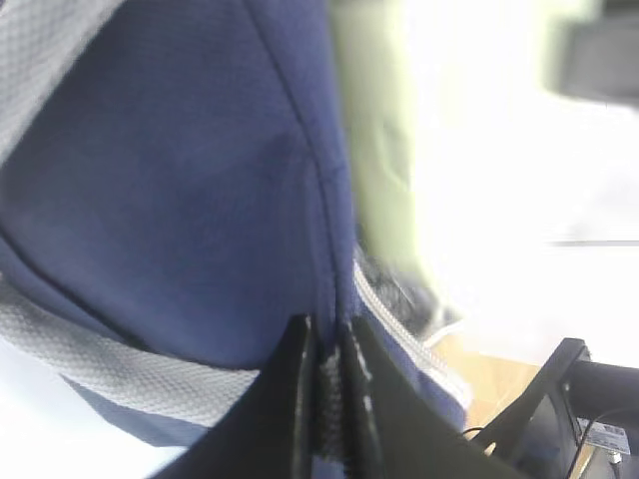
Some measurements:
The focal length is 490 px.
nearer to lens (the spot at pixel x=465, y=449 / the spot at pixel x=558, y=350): the spot at pixel x=465, y=449
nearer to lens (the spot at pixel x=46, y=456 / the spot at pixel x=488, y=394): the spot at pixel x=46, y=456
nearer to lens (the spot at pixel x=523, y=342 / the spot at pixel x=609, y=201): the spot at pixel x=609, y=201
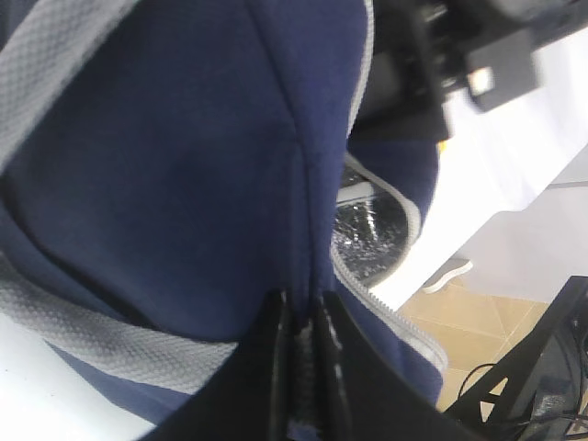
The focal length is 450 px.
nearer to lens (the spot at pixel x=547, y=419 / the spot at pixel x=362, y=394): the spot at pixel x=362, y=394
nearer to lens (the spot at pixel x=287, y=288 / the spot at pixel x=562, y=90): the spot at pixel x=287, y=288
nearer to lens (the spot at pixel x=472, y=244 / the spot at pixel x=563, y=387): the spot at pixel x=563, y=387
